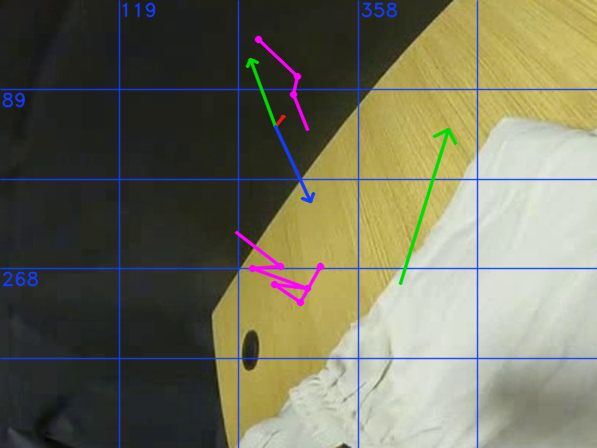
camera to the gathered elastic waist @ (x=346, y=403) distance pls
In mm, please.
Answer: ~306 mm.
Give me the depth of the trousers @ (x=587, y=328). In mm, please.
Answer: ~162 mm.
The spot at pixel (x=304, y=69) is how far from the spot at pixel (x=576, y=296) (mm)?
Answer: ~362 mm.
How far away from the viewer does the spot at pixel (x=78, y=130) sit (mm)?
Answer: ~420 mm.
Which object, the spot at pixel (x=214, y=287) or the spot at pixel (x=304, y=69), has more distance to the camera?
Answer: The spot at pixel (x=214, y=287).
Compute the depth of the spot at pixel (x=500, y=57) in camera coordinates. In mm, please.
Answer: ~331 mm.
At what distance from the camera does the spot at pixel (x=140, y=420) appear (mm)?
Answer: ~716 mm.
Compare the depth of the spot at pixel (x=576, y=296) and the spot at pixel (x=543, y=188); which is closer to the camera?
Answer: The spot at pixel (x=576, y=296).
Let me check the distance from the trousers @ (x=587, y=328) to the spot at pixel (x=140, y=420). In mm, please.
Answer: ~748 mm.
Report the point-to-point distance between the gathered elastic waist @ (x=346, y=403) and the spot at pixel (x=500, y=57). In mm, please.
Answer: ~313 mm.
